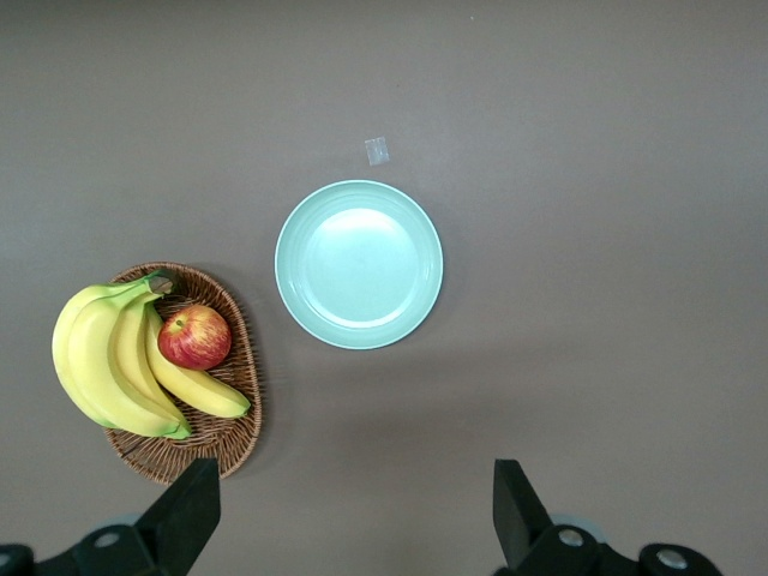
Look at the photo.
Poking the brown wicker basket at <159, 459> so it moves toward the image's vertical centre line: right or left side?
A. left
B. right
A
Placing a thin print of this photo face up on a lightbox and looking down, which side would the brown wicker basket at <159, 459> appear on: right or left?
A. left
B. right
A
